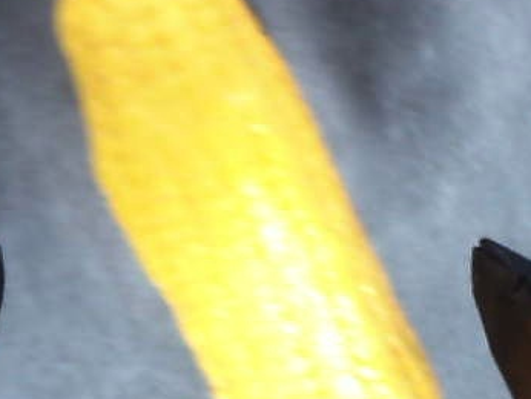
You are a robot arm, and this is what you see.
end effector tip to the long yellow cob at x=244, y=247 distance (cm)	0.9
